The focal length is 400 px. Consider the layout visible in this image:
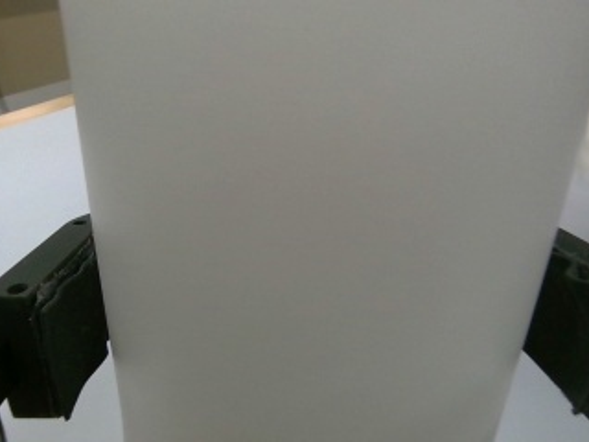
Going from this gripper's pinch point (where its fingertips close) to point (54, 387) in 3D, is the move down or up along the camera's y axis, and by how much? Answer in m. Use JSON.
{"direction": "down", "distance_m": 0.022}

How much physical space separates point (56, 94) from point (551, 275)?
1651 mm

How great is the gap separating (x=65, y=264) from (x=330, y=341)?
50 millimetres

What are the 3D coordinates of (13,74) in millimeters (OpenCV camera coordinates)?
(-954, -499, 1272)

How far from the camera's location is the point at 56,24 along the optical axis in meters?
1.265

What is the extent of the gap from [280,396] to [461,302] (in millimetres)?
30

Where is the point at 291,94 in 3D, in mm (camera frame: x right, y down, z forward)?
(0, -14, 46)

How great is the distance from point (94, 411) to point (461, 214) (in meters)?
0.152

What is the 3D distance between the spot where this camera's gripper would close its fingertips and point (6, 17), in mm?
1553

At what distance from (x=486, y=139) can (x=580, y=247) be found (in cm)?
4.5

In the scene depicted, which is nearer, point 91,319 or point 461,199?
point 461,199

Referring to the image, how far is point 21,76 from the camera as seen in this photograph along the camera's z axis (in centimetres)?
128.6

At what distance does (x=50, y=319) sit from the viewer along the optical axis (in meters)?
0.064

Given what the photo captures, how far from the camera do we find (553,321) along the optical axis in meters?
0.078

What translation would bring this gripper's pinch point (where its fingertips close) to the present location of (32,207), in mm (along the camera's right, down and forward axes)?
(-167, -16, 127)

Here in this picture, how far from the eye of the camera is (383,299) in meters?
0.055

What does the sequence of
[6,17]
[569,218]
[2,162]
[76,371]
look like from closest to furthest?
[76,371], [569,218], [2,162], [6,17]

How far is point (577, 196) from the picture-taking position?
9.96 inches

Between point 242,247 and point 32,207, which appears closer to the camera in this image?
point 242,247

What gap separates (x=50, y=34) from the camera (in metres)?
1.270

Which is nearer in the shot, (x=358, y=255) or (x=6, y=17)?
(x=358, y=255)

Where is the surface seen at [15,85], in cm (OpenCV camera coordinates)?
(-96.3, -46.9, 129.3)

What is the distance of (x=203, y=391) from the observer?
2.49 inches

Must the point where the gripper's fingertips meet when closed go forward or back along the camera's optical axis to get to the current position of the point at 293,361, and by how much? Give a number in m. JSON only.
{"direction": "back", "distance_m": 0.055}

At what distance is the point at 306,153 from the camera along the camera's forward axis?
0.048 meters

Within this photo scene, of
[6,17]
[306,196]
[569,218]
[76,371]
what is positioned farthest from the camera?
[6,17]
